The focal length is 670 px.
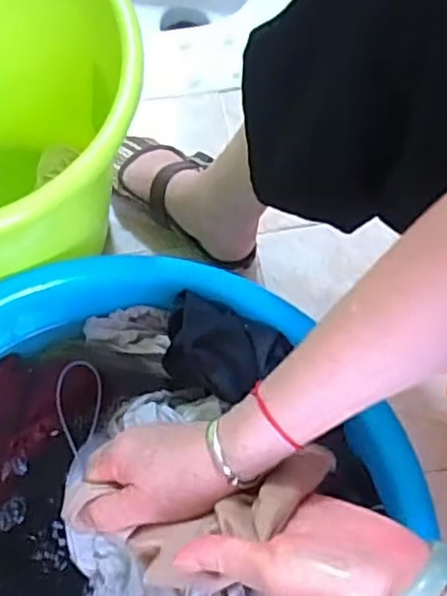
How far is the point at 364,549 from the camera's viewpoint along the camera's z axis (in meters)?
0.347

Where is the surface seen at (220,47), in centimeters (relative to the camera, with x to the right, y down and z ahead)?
(-0.5, -33.3, 89.4)

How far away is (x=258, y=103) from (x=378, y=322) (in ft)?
0.833

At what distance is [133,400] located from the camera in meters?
0.622

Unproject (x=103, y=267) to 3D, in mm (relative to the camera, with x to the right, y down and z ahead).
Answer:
(-108, -27, 593)

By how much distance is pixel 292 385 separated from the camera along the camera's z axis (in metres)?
0.375

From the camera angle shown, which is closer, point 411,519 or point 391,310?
point 391,310

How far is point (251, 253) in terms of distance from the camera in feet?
2.507

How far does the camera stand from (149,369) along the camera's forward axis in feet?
2.124

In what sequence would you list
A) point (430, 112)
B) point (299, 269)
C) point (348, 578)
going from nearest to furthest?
point (348, 578) → point (430, 112) → point (299, 269)

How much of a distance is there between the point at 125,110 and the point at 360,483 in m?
0.358

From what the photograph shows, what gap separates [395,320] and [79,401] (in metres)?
0.350

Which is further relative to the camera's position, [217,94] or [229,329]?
[217,94]

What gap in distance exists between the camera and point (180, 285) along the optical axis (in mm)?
605

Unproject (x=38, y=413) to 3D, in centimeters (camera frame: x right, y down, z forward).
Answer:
(-17.7, 11.1, 62.8)

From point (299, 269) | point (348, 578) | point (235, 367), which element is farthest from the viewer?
point (299, 269)

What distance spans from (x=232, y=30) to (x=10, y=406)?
57.5 cm

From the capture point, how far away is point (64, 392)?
60.1 cm

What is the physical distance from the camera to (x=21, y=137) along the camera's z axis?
0.717 meters

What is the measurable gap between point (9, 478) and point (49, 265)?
0.200 metres

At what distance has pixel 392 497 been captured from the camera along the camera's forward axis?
1.884 ft

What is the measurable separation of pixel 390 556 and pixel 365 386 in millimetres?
85

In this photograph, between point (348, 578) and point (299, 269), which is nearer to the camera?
point (348, 578)
